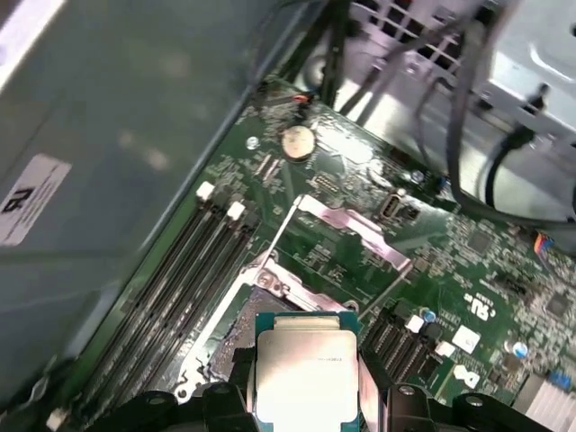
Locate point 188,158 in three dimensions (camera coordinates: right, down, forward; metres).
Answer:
(-0.053, -0.033, 0.195)

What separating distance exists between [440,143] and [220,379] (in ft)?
0.649

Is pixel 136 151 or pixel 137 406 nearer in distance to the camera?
pixel 137 406

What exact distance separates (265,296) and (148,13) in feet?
0.485

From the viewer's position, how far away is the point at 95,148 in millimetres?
119

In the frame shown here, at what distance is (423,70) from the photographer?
0.231 meters

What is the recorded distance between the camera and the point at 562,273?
0.209 meters

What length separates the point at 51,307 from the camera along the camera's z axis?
6.02 inches

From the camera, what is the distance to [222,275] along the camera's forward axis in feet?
0.680

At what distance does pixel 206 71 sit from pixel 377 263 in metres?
0.138

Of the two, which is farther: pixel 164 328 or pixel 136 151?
pixel 164 328

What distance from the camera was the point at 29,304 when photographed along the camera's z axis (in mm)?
136

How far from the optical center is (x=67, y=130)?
0.103 meters

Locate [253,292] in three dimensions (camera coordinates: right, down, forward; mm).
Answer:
(-19, 41, 205)

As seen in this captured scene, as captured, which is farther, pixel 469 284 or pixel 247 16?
pixel 469 284

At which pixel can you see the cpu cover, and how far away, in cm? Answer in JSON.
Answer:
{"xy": [371, 236], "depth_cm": 21.2}

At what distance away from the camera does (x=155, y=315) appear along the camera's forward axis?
0.678 ft
